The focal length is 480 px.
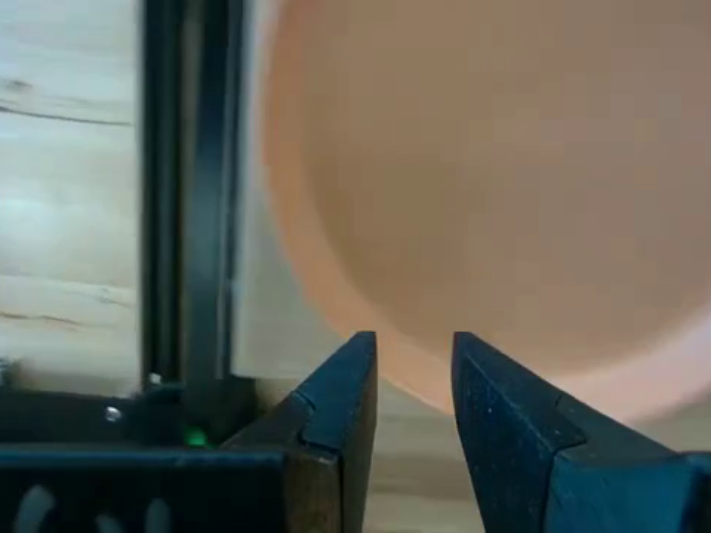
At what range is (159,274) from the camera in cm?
32.0

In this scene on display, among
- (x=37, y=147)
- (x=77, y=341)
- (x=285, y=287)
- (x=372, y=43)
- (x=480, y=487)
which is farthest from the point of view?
(x=77, y=341)

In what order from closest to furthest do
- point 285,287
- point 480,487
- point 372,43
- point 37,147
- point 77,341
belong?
point 480,487 → point 372,43 → point 285,287 → point 37,147 → point 77,341

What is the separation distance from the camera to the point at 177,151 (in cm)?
30.6

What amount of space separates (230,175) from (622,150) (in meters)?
0.227

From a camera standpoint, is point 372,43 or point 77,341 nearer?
point 372,43

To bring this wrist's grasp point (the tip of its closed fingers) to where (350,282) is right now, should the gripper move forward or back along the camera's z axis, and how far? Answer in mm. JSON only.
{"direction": "forward", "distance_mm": 63}

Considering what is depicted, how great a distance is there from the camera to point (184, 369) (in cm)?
33.5

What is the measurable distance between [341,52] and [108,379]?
29.9cm

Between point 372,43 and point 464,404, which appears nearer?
point 464,404

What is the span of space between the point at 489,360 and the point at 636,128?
12.4 centimetres

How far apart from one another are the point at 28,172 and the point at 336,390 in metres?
0.329

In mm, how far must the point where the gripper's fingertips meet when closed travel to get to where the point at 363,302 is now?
66

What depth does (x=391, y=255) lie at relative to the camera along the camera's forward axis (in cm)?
17.2

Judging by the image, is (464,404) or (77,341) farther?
(77,341)

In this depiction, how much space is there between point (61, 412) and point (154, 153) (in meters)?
0.187

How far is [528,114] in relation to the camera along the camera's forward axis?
164 millimetres

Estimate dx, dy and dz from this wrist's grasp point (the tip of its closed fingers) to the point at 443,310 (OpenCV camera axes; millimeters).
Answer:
(18, -4, 67)

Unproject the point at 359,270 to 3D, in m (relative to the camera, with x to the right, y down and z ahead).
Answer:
(0.002, 0.001, 0.172)

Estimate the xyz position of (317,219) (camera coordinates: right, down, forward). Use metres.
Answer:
(-0.013, -0.016, 0.166)

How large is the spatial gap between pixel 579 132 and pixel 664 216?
4.3 centimetres

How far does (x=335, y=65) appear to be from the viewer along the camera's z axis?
0.153m

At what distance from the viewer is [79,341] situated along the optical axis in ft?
1.122

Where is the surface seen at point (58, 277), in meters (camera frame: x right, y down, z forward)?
(-0.201, 0.008, 0.332)

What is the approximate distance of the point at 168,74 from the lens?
292mm

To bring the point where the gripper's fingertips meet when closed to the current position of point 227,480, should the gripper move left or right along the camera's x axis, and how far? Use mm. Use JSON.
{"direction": "left", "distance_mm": 24}

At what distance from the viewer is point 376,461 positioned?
35.9 cm
